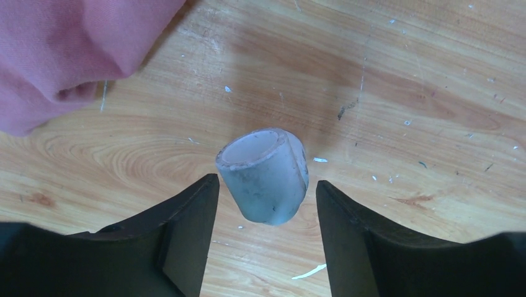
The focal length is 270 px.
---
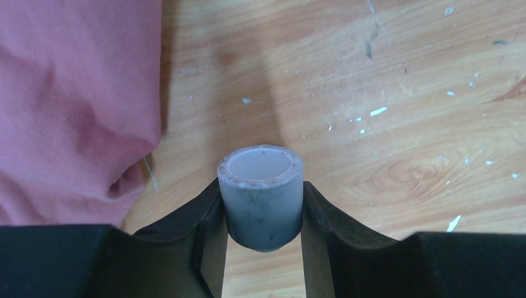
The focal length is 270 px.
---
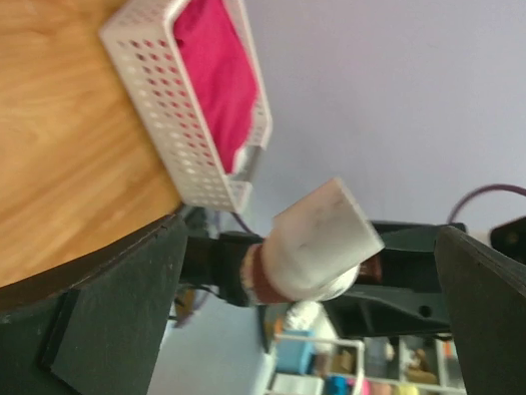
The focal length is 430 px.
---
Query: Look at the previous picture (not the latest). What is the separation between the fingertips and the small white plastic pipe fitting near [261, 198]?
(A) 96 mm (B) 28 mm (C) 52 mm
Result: C
